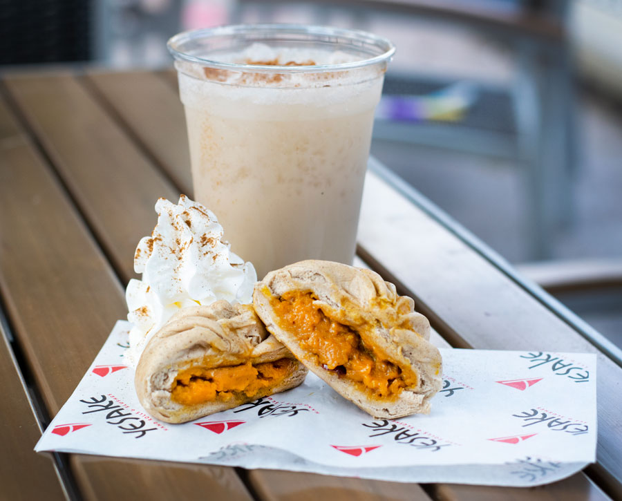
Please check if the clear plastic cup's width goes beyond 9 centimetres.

Yes

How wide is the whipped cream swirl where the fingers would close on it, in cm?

5.3 centimetres

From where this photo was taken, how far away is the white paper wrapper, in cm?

I'd say 42.8 centimetres.

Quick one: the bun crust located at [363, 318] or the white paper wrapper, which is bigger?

my pick is the white paper wrapper

